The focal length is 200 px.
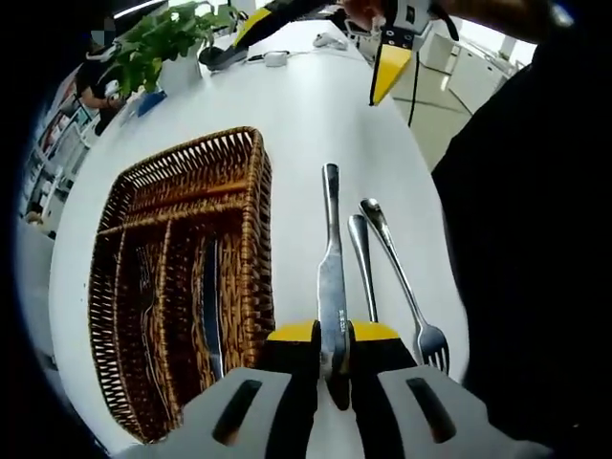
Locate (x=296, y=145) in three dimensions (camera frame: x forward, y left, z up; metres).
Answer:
(0.232, 0.034, 0.111)

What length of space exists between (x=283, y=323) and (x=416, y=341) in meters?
0.118

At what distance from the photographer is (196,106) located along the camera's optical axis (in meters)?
0.297

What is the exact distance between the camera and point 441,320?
15.5 centimetres

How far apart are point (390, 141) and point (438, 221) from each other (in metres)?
0.124

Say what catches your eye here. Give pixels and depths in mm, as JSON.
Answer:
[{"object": "steel spoon", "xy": [361, 259], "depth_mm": 177}, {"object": "white table", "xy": [315, 104], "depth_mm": 271}, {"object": "brown wicker cutlery tray", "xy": [250, 229], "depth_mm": 136}, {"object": "plain steel table knife", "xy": [332, 277], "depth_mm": 169}]

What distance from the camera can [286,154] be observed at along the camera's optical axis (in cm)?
22.7

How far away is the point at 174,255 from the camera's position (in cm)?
14.3

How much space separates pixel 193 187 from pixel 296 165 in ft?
0.433

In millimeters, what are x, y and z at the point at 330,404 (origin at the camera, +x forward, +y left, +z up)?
(127, -5, -144)

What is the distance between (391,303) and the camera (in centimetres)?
16.3

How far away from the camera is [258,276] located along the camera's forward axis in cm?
14.1

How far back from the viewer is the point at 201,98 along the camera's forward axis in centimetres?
31.2

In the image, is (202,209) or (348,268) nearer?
(202,209)

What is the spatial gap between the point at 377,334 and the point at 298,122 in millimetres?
271

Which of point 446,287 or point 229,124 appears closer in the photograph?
point 446,287

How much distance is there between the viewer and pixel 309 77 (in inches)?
12.46
